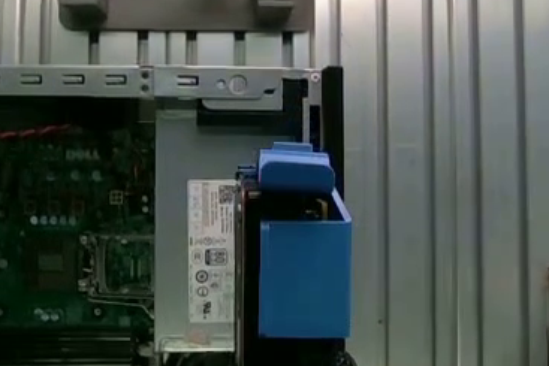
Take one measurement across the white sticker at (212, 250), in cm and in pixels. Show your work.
Real span ≈ 7.8 cm
Edge pixels: (212, 180), (212, 323)
Span in pixels = 323 - 180 = 143 px
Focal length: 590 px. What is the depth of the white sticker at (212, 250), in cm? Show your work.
Distance = focal length · real span / span in pixels = 590 · 7.8 / 143 = 32.2 cm
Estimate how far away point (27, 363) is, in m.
0.444
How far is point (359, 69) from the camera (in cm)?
49.4
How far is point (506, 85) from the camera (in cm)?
49.9
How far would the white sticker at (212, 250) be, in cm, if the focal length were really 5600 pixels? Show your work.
Distance = focal length · real span / span in pixels = 5600 · 7.8 / 143 = 305.5 cm
